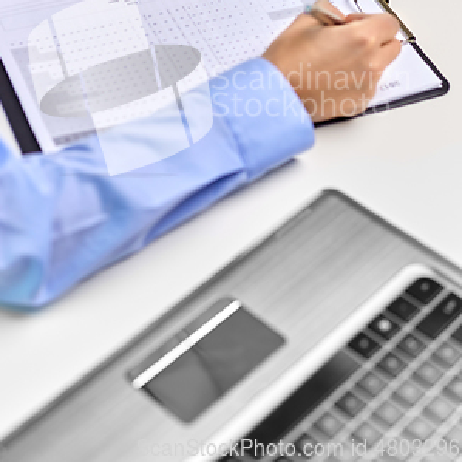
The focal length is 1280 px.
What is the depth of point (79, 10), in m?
0.996
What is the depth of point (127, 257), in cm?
84.1
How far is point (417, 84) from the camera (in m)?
0.950
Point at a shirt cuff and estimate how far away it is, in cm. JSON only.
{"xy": [261, 115], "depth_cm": 87.8}
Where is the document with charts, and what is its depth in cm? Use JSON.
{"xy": [176, 25], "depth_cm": 98.2}
